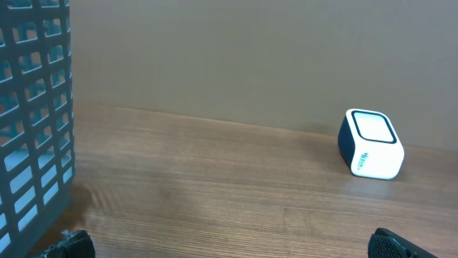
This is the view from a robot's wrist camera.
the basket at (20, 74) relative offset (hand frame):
16.5 cm left, 3.4 cm up, 13.9 cm forward.
